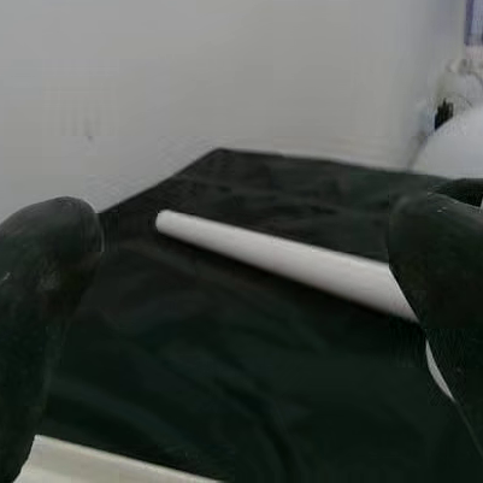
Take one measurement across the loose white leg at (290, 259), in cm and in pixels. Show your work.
True span ≈ 3.5 cm
Edge pixels: (285, 276), (296, 242)
Span in the image = √((296 − 285)² + (276 − 242)²) = 36 px
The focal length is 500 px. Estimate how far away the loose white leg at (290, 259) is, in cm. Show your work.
Depth = focal length × true span / span in the image = 500 × 3.5 / 36 = 48.6 cm
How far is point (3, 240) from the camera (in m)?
0.076
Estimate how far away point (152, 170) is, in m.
0.716
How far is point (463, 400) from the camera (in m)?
0.078
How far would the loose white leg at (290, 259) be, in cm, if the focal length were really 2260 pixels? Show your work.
Depth = focal length × true span / span in the image = 2260 × 3.5 / 36 = 219.7 cm
